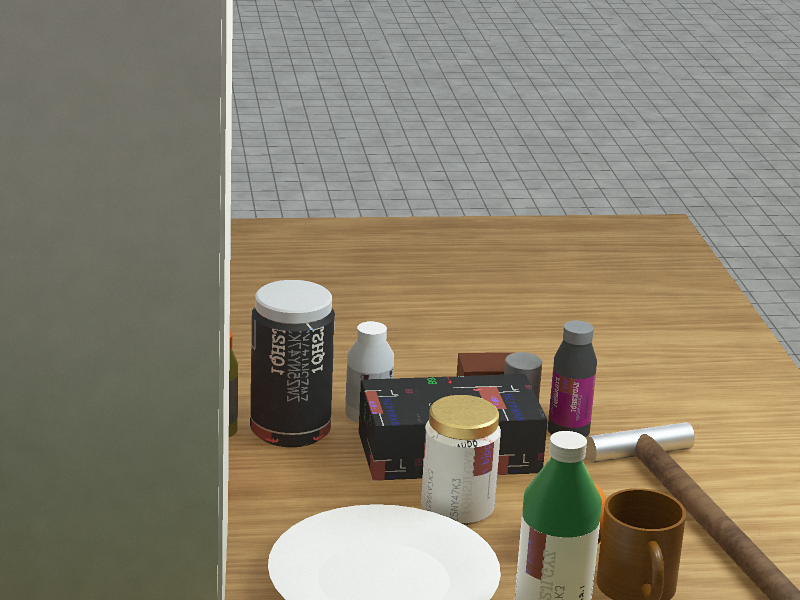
Please report the distance between the lens and the bottle at pixel x=559, y=526.
A. 2.68m B. 1.50m
=> B
Please report the distance between the lens and the hammer at pixel x=692, y=497.
A. 3.03m B. 1.00m C. 1.74m D. 5.28m
=> C
How far back from the lens is the surface at x=466, y=159?
A. 4.41m B. 6.39m
=> A
Taking the surface at x=762, y=290 as the reference, how far behind it is the surface at x=623, y=89 in depth?
A. 2.08m B. 1.17m
=> B
Give me the range from the camera to the jar at pixel x=292, y=363.
A. 3.44m B. 1.79m C. 0.94m
=> B
How far is the surface at x=413, y=555 from me, looking through this camera?
A. 1.66m B. 0.81m C. 1.16m D. 2.39m
=> A
What's the length of the vector from the surface at x=494, y=394 to the jar at pixel x=292, y=363?
A. 1.17m B. 0.37m C. 0.21m D. 0.66m
=> C
